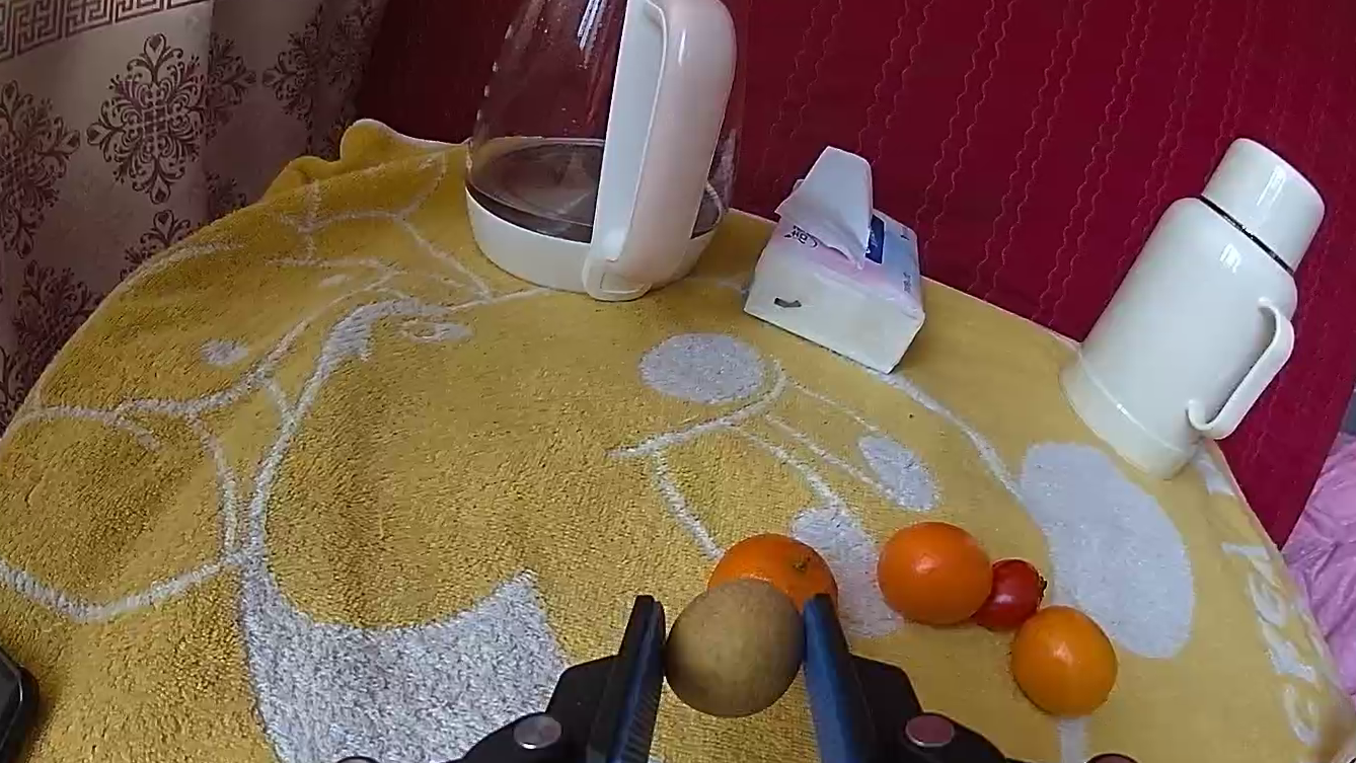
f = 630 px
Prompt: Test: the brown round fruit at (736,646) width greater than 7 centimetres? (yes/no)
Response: No

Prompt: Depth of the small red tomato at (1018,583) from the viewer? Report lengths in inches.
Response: Estimated at 8.5 inches.

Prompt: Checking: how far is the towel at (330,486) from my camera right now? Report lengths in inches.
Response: Approximately 6.8 inches.

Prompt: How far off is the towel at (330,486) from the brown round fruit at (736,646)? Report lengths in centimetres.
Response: About 14.6 centimetres apart.

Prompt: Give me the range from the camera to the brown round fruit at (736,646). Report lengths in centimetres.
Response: Approximately 11.5 centimetres.

